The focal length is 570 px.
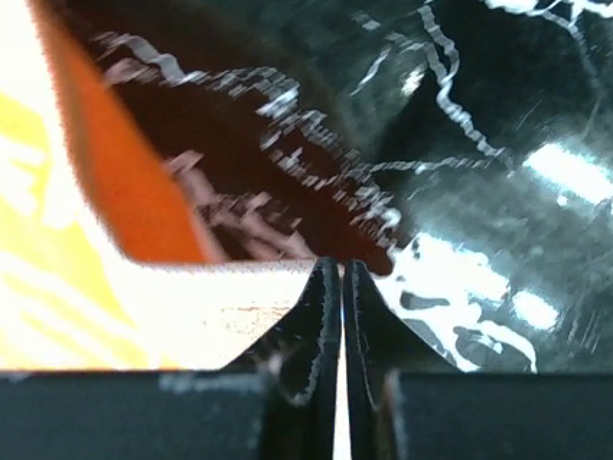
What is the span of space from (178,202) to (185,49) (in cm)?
5.5

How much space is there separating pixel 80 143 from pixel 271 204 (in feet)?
0.204

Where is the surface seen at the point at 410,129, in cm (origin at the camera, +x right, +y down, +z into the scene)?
(2.8, -2.7, 14.7)

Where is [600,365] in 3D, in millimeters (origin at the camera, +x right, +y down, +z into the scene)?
(92, 42, 172)

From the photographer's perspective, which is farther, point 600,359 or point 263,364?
point 600,359

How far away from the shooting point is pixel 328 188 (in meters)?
0.170

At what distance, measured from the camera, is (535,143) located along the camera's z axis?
13.6 cm

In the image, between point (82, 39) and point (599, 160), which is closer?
point (599, 160)

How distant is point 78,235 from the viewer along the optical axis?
22.1cm

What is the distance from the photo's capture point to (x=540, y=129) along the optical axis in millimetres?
133

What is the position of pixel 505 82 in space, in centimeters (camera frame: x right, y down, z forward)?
(4.7, -3.5, 13.0)

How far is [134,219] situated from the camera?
187 millimetres

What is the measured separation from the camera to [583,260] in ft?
0.496

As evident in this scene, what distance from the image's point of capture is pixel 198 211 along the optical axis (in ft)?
0.648

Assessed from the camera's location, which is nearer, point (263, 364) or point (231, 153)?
point (263, 364)

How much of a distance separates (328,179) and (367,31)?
1.87 inches

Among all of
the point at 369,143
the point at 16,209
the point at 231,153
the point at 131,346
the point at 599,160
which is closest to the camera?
the point at 599,160

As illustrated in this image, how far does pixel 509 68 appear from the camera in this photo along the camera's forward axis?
0.127 meters

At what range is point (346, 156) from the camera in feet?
0.525

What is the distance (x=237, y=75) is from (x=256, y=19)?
18 millimetres

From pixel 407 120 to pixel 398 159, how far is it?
12 mm

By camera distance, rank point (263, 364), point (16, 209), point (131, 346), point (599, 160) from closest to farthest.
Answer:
1. point (263, 364)
2. point (599, 160)
3. point (16, 209)
4. point (131, 346)

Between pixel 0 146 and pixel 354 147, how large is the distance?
0.132 m
